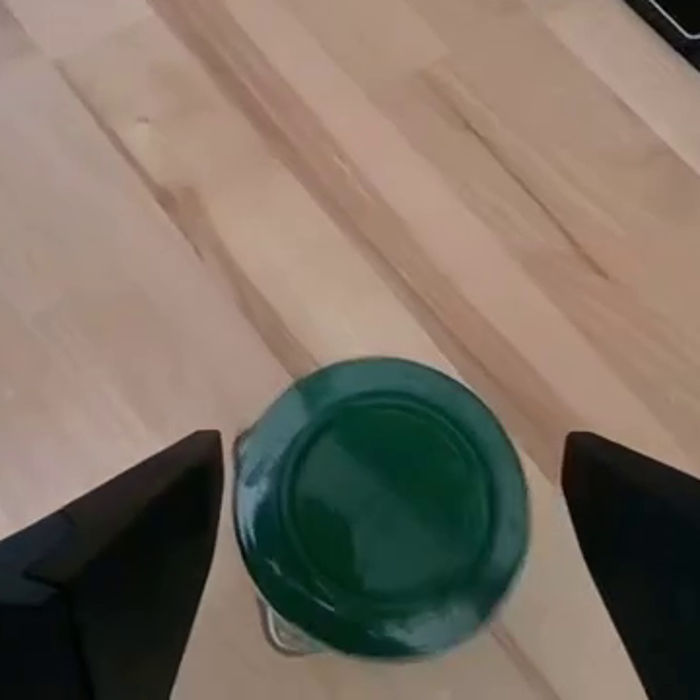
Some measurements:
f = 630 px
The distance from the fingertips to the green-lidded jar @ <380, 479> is 1.8 centimeters.
